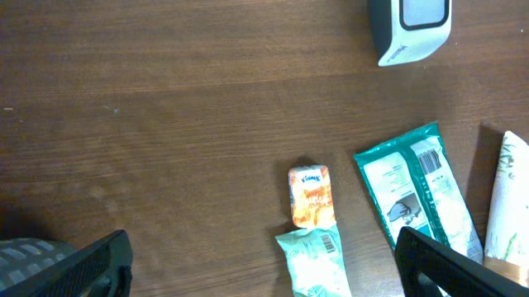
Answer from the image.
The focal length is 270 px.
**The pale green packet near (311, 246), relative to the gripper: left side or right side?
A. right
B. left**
A

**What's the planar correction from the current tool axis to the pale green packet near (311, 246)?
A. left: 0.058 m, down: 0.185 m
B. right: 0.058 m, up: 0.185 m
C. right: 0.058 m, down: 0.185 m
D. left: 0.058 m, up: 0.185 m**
C

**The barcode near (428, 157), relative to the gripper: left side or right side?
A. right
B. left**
A

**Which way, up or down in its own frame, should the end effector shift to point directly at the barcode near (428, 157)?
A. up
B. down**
B

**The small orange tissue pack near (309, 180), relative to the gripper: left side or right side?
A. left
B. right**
B

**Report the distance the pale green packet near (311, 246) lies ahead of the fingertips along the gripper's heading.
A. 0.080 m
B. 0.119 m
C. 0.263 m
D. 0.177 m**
D

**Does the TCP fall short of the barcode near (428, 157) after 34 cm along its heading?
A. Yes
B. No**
B

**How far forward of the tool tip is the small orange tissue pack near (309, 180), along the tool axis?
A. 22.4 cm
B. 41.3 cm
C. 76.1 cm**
A

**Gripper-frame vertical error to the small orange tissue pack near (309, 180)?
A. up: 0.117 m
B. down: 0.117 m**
B

